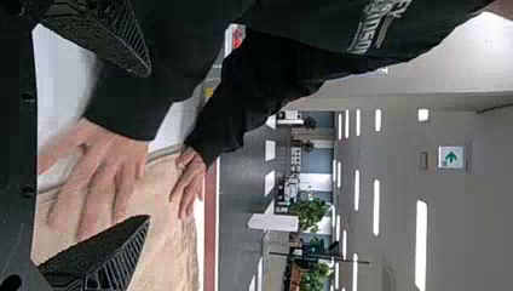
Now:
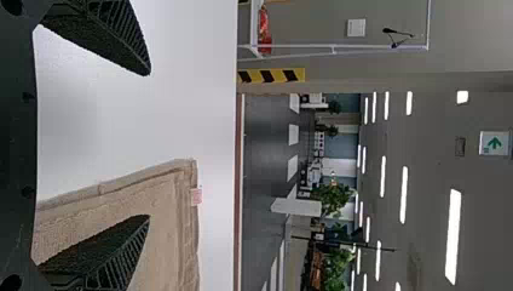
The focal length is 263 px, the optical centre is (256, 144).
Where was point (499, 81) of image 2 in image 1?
[451, 102]
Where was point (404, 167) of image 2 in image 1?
[376, 181]
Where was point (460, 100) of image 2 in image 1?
[421, 118]
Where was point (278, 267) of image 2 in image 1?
[257, 285]
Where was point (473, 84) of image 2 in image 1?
[431, 104]
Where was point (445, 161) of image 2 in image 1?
[412, 175]
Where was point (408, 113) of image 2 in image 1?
[377, 129]
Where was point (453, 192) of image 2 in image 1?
[419, 204]
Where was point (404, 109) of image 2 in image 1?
[374, 126]
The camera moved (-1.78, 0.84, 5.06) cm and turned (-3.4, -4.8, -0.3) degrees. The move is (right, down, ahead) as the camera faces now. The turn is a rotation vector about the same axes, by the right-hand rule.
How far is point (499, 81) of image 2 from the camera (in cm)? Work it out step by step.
Same point in image 1: (451, 102)
Lens distortion: small
With the camera's turn undone = (451, 102) rotated by (3.4, 4.8, 0.3) degrees = (490, 83)
Parallax in x = 490 − 499 = -9 px, too small to triangulate
Depth ≈ 194.5 cm
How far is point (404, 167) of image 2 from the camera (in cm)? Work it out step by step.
Same point in image 1: (376, 181)
Lens distortion: small
With the camera's turn undone = (376, 181) rotated by (3.4, 4.8, 0.3) degrees = (403, 167)
Parallax in x = 403 − 404 = -1 px, too small to triangulate
Depth ≈ 590.9 cm
